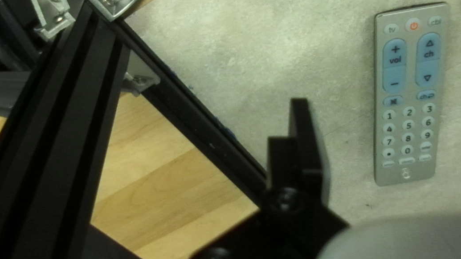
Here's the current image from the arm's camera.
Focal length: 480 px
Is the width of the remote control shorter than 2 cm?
nope
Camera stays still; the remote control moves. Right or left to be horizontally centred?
left
